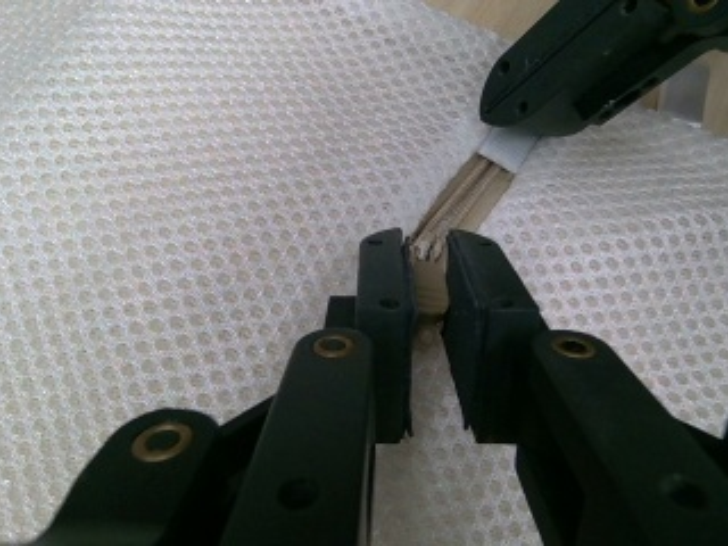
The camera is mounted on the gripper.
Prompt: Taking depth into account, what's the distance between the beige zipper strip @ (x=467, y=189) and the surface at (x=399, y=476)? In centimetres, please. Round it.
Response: Looks like 7 cm.

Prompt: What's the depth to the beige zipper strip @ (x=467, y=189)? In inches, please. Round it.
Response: Depth: 5 in.

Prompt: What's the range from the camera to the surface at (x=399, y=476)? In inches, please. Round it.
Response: Somewhere near 4 in.

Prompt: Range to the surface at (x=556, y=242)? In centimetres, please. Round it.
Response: I'd say 12 cm.

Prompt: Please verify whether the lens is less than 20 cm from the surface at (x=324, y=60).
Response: Yes.

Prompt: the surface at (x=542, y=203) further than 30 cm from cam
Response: No.

